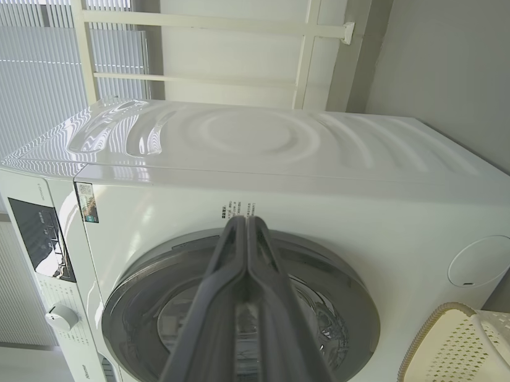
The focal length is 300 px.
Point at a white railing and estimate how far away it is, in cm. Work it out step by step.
Pixel: (307, 29)
Opposite edges: (75, 30), (352, 30)
Span in pixels = 352 - 75 = 277 px
Physical span ≈ 91.6 cm
Depth = focal length · physical span / span in pixels = 300 · 91.6 / 277 = 99.2 cm
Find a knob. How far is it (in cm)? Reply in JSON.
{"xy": [60, 316], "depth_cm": 51.6}
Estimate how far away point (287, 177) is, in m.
0.420
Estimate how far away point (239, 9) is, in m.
1.044
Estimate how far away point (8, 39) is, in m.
1.114
